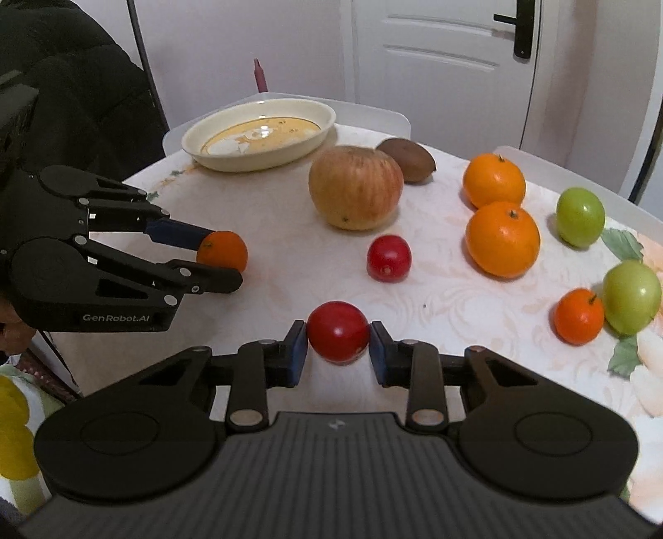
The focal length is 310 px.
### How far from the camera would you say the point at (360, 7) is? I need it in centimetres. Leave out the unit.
97.0

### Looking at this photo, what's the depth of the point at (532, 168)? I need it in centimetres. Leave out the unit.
27.2

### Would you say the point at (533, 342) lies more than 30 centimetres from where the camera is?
no

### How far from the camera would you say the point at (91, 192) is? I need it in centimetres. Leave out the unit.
14.8

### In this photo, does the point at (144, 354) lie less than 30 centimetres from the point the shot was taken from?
yes

